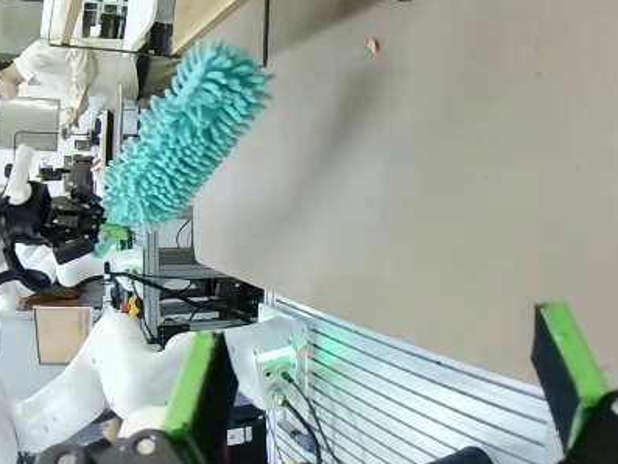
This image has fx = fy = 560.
- Set the gripper width for the teal fluffy duster at (x=193, y=126): how wide is it?
- Around 0.107m.
- Could you estimate how far the teal fluffy duster at (x=193, y=126) is from the camera?
- Around 0.593m.
